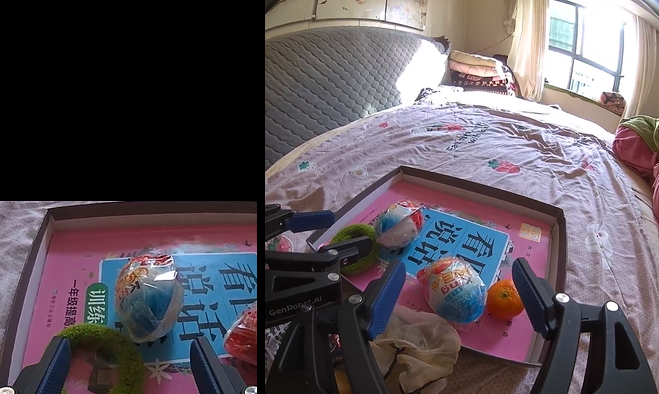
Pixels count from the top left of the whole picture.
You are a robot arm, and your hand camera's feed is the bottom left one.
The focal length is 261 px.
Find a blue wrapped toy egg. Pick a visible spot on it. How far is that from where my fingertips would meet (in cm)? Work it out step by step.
Where the fingertips would meet: pixel (132, 342), depth: about 13.1 cm
Blue wrapped toy egg: pixel (150, 297), depth: about 16.2 cm
Ahead = object depth - fingertip depth = 16.2 - 13.1 = 3.1 cm
Right of the fingertips: about 1.1 cm
Down from the fingertips: about -2.0 cm
Distance = sqrt(ahead^2 + right^2 + down^2) = sqrt(3.1^2 + 1.1^2 + (-2.0)^2) = 3.8 cm
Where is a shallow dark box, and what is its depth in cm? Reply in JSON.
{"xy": [171, 207], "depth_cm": 28.5}
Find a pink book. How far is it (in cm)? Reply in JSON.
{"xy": [78, 255], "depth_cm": 26.3}
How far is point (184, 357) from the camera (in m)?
0.184
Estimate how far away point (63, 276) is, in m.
0.245
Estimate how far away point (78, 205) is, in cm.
28.0
